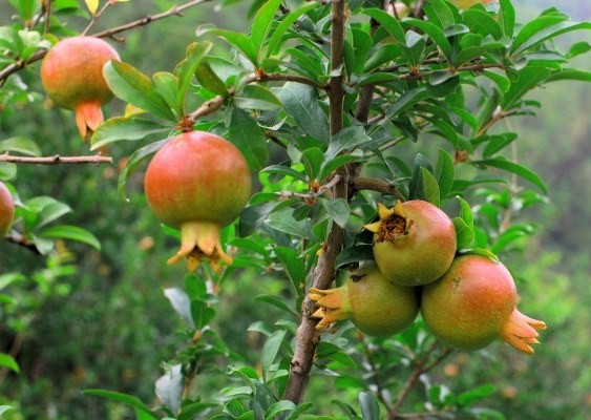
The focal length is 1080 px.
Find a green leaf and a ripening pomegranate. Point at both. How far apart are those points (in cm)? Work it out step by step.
Green leaf: pixel (125, 130), depth ≈ 68.4 cm
Ripening pomegranate: pixel (198, 192), depth ≈ 63.1 cm
Difference across the image ≈ 6.5 cm
Depth difference = 68.4 − 63.1 = 5.3 cm
Distance = √(difference across the image² + depth difference²) = √(6.5² + 5.3²) = 8.4 cm
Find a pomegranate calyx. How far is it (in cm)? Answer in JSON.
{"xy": [201, 246], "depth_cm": 64.1}
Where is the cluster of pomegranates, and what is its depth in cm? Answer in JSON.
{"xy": [427, 286], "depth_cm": 72.1}
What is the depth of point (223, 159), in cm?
63.9
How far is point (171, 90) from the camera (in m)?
0.672
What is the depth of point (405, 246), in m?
0.687
